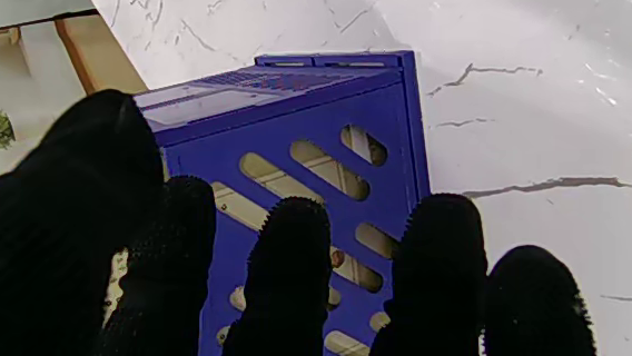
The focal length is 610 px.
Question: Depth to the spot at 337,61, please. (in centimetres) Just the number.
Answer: 32.3

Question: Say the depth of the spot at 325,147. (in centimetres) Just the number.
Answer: 26.7

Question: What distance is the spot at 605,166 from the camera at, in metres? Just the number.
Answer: 0.212

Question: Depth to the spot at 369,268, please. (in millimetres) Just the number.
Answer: 295

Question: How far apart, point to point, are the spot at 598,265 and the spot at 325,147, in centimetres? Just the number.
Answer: 11.2

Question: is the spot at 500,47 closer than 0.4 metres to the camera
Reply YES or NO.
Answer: YES

